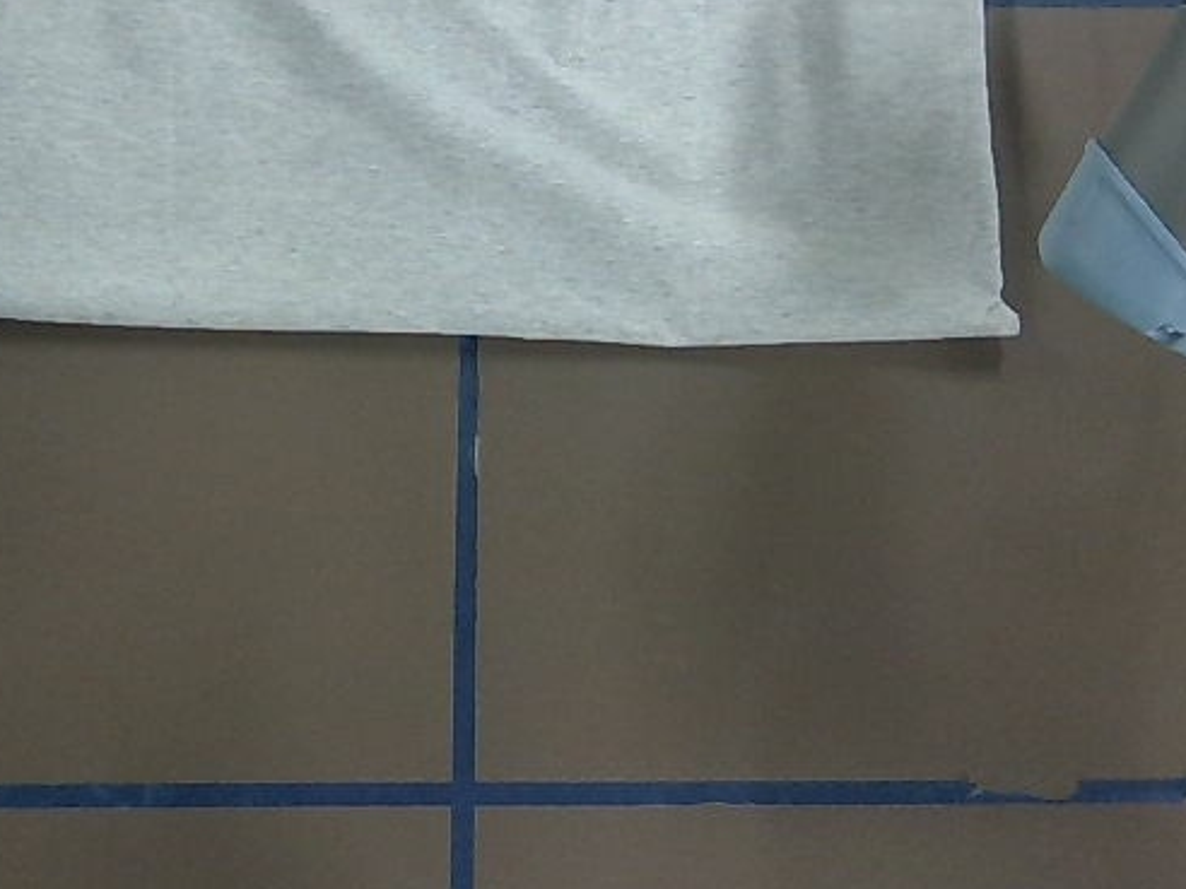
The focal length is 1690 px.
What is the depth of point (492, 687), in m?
0.775
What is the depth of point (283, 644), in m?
0.782
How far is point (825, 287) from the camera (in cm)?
81.7
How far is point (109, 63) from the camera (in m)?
0.866
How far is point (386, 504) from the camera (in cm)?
80.3
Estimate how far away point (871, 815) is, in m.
0.756
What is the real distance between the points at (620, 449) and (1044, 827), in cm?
25.4
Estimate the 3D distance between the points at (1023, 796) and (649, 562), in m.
0.196
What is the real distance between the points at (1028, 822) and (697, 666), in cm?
16.1
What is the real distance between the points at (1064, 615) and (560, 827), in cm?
25.5
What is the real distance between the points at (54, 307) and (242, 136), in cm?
12.7
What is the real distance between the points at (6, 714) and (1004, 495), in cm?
47.7
